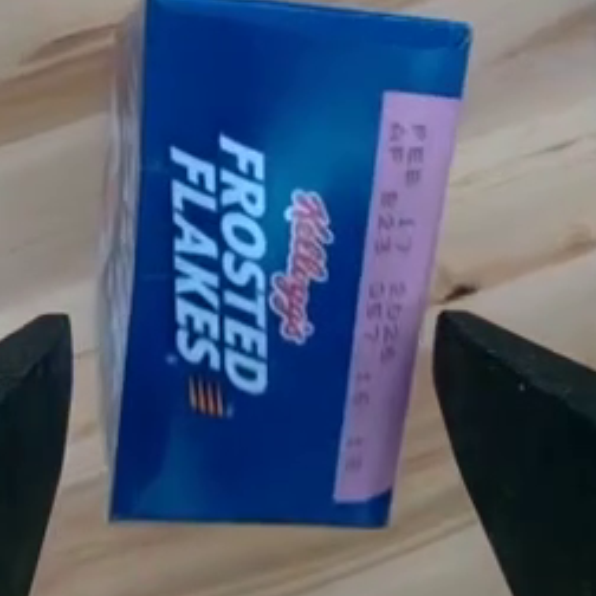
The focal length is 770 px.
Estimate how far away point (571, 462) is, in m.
0.074
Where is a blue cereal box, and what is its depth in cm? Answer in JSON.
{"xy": [287, 100], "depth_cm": 9.4}
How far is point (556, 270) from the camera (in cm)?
24.0
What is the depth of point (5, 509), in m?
0.080
